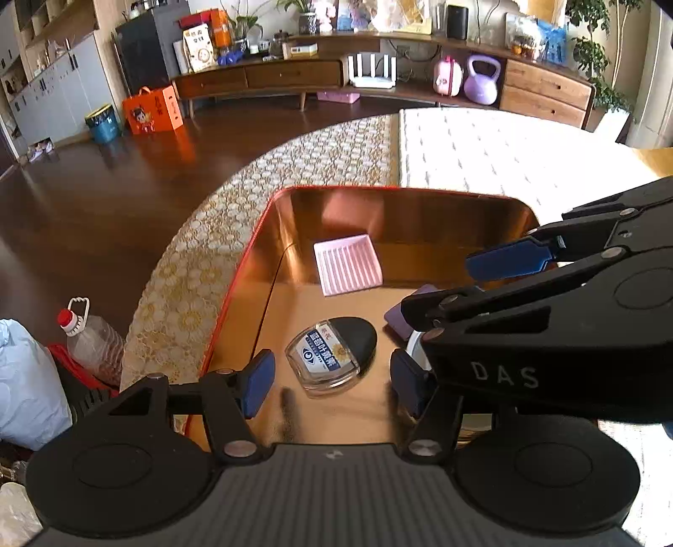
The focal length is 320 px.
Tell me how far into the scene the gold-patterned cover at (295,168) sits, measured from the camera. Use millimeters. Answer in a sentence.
Relative to the camera, the gold-patterned cover at (295,168) sits at a depth of 350 mm.
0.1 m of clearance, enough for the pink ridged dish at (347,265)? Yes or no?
yes
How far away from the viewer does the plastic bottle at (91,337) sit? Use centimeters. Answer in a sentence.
Seen from the camera, the plastic bottle at (91,337) lies at a depth of 57.1 cm.
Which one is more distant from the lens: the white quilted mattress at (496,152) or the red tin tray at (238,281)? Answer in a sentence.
Out of the white quilted mattress at (496,152) and the red tin tray at (238,281), the one further from the camera is the white quilted mattress.
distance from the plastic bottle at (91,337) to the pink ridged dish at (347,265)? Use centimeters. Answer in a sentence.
The plastic bottle at (91,337) and the pink ridged dish at (347,265) are 68.9 cm apart.
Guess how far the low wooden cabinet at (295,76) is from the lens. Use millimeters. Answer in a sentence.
In this image, the depth of the low wooden cabinet at (295,76) is roughly 1475 mm.
